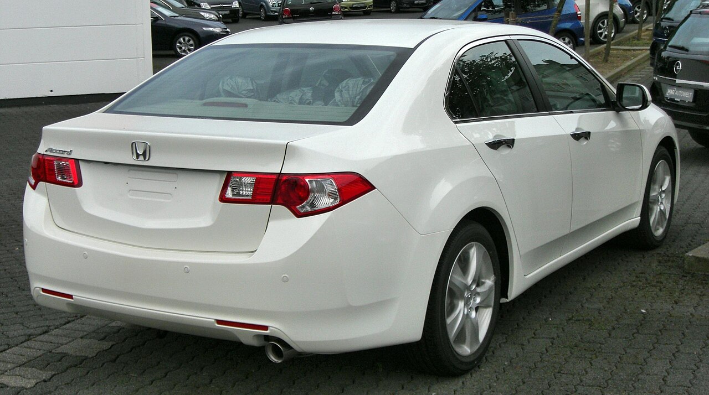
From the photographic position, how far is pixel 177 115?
155 inches

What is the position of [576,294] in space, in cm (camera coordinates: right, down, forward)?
(134, 59, 531)

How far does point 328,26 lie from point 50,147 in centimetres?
159

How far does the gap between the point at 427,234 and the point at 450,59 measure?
0.99 metres

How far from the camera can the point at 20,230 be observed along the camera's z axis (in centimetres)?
671

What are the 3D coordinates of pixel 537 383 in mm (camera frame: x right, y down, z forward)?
(833, 846, 4004)

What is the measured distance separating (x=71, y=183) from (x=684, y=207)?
5540 millimetres

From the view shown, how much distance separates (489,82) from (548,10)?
16631mm

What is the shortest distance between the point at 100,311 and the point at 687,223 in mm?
4956

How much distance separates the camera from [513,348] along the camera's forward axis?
14.6 feet

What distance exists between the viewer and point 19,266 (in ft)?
19.1

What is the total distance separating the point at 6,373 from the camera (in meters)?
4.09

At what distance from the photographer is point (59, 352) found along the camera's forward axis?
14.3 ft

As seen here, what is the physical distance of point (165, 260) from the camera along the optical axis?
3480mm

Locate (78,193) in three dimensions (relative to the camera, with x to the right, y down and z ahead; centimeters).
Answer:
(-117, -2, 374)

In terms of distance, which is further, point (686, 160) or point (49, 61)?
point (49, 61)

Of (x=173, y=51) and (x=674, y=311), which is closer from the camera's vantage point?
(x=674, y=311)

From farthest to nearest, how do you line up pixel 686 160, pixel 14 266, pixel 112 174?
pixel 686 160, pixel 14 266, pixel 112 174

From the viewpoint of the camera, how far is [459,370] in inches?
158

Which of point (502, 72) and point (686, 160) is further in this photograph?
point (686, 160)

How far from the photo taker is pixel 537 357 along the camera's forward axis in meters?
4.31

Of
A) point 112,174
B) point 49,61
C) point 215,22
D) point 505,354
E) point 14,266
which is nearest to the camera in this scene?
point 112,174

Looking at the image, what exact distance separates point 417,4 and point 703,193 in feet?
91.9
